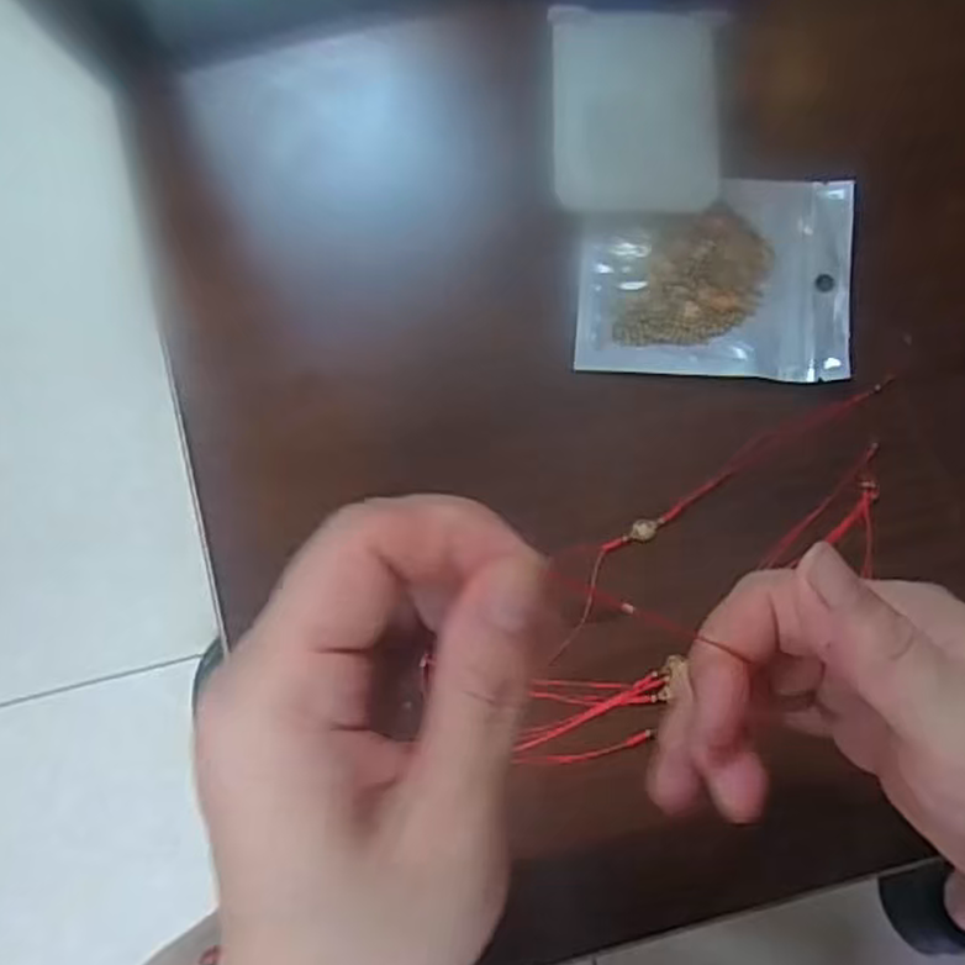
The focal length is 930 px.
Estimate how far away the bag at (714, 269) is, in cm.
36.9
